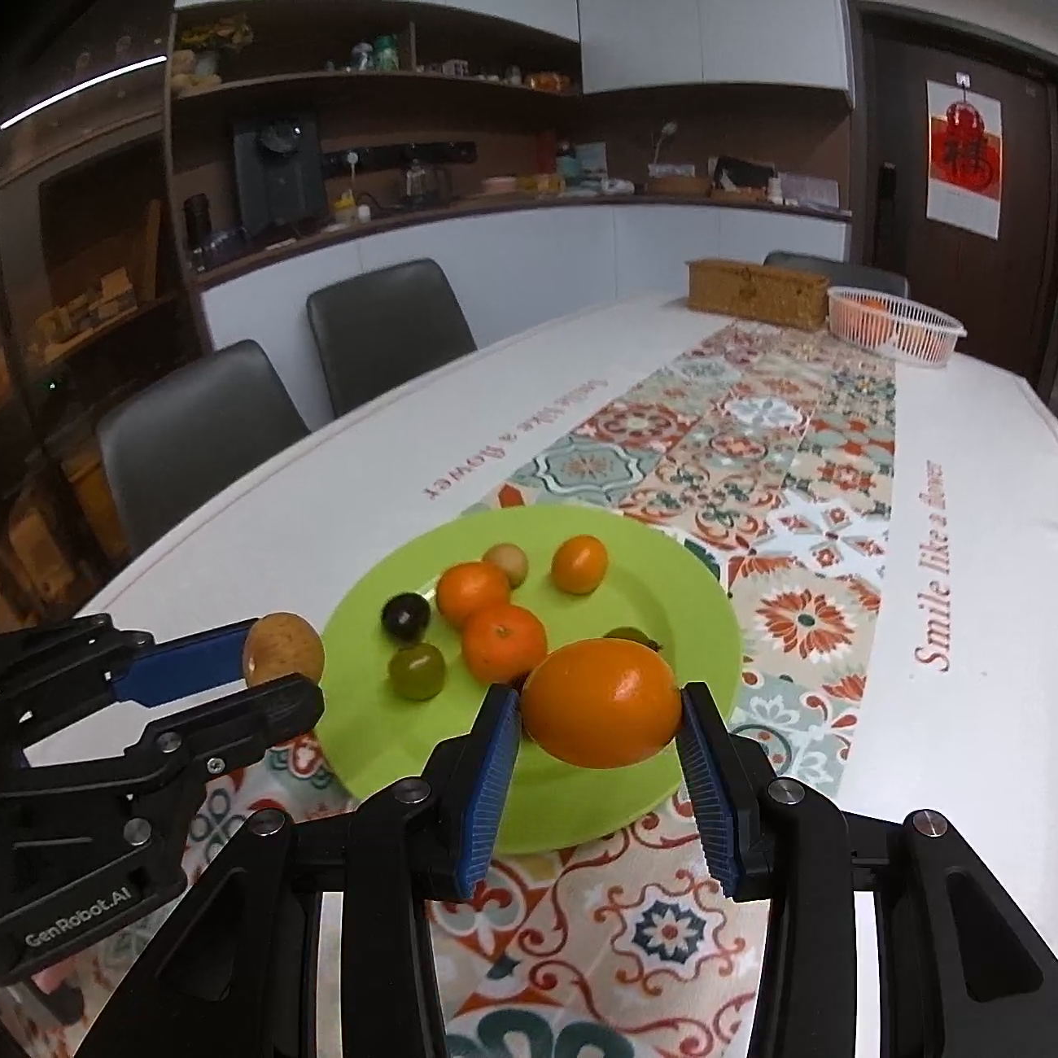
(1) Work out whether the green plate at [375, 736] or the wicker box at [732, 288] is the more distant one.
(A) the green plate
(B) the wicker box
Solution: (B) the wicker box
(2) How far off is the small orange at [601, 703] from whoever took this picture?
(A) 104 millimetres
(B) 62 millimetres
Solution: (A) 104 millimetres
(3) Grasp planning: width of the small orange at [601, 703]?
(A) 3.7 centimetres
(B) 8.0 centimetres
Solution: (A) 3.7 centimetres
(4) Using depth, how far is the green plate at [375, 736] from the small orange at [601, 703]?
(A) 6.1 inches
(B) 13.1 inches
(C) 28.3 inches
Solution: (A) 6.1 inches
